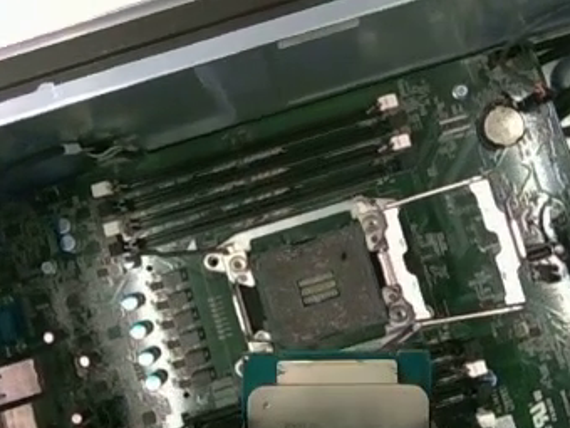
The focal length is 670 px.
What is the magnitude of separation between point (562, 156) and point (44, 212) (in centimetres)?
26.7

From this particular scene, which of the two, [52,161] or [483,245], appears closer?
[52,161]

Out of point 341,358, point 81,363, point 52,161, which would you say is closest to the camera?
point 341,358

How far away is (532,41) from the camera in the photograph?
0.345 meters

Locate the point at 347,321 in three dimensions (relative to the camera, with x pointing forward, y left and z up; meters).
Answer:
(0.333, -0.031, -0.053)

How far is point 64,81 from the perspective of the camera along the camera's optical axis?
0.639 feet

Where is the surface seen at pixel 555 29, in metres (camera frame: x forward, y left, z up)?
(0.339, -0.141, 0.096)

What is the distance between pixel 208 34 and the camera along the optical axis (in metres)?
0.193

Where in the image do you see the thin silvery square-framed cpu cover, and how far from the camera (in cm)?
[463, 235], 33.6 cm

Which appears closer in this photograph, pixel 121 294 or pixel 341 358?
pixel 341 358

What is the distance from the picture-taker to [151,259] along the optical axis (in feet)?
1.119

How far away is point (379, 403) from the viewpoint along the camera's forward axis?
158 mm

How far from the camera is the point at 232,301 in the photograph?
338mm

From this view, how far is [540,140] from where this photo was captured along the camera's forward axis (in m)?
0.336

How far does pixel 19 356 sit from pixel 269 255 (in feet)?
0.433

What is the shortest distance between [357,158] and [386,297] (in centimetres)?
7.1

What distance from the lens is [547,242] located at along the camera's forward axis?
1.086 ft

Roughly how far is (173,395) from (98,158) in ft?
0.406
